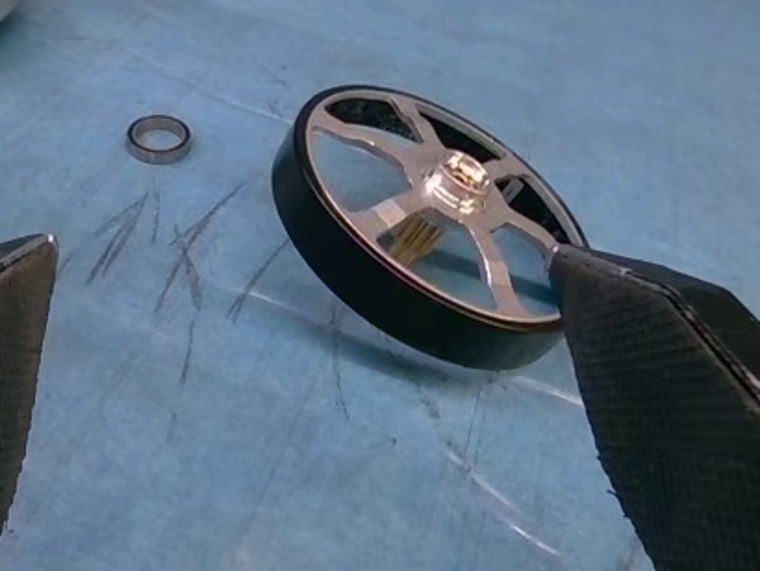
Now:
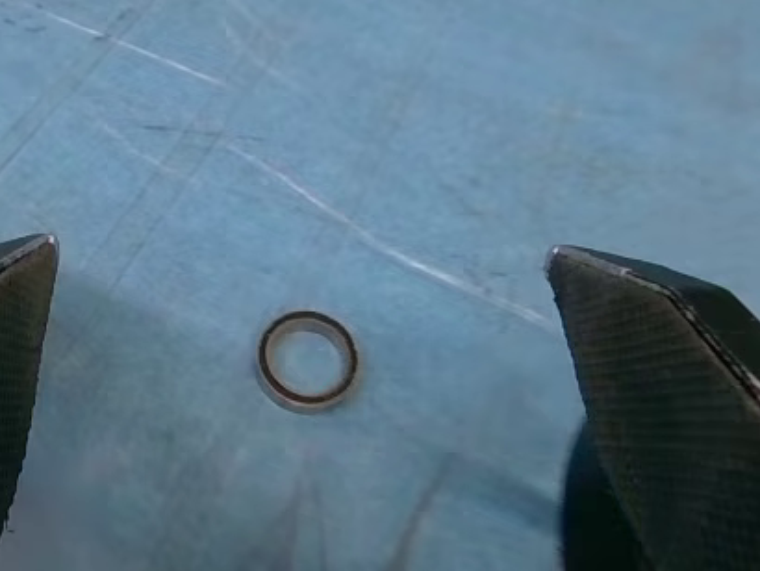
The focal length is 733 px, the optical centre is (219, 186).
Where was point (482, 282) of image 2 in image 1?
[278, 111]
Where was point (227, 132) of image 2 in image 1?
[122, 40]
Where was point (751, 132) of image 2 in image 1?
[477, 53]
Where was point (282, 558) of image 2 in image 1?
[131, 221]
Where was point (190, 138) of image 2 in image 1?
[98, 42]
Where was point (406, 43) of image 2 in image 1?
[251, 3]
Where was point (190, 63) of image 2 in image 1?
[102, 8]
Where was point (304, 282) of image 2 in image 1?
[163, 107]
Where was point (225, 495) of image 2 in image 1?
[100, 195]
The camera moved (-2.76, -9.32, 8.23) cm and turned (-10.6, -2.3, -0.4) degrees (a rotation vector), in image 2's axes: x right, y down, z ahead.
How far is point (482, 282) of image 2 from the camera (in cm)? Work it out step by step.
Match in image 1: (278, 111)
Lens distortion: small
Without the rotation = (278, 111) rotated by (10.6, 2.3, 0.4) degrees = (312, -30)
Parallax in y = -30 − 282 = -312 px
Pixels from centre = -30 − 186 = -216 px
Depth = (focal length × move down − pixels from centre × move ahead) ÷ parallax = (733 × (-9.32) − (-216) × 8.23) ÷ (-312) = (-6831.56 − (-1777.68)) ÷ (-312) = -5053.88 ÷ (-312) = 16.2 cm
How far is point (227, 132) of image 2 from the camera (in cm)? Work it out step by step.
Match in image 1: (122, 40)
Lens distortion: small
Without the rotation = (122, 40) rotated by (10.6, 2.3, 0.4) degrees = (149, -108)
Parallax in y = -108 − 132 = -240 px
Pixels from centre = -108 − 186 = -294 px
Depth = (focal length × move down − pixels from centre × move ahead) ÷ parallax = (733 × (-9.32) − (-294) × 8.23) ÷ (-240) = (-6831.56 − (-2419.62)) ÷ (-240) = -4411.94 ÷ (-240) = 18.4 cm
